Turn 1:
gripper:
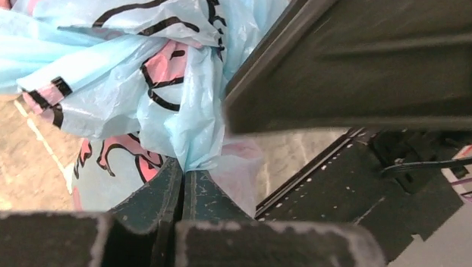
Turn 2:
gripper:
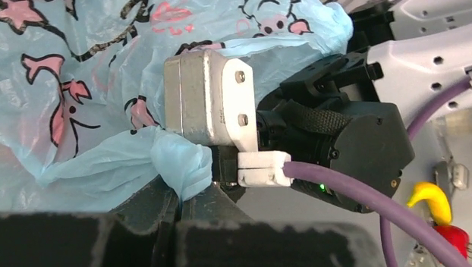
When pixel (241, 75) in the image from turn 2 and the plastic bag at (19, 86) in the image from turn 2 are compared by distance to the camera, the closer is pixel (241, 75) in the image from turn 2.
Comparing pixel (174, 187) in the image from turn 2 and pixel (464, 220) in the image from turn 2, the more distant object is pixel (464, 220) in the image from turn 2.
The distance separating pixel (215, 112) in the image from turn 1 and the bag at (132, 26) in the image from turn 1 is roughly 4 centimetres.
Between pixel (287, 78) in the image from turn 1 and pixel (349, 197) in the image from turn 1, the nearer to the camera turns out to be pixel (287, 78) in the image from turn 1.
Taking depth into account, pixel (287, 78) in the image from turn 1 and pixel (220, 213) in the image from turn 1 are 4 centimetres apart.
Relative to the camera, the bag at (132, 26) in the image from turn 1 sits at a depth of 10 centimetres.
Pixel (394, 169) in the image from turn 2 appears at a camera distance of 19 centimetres.
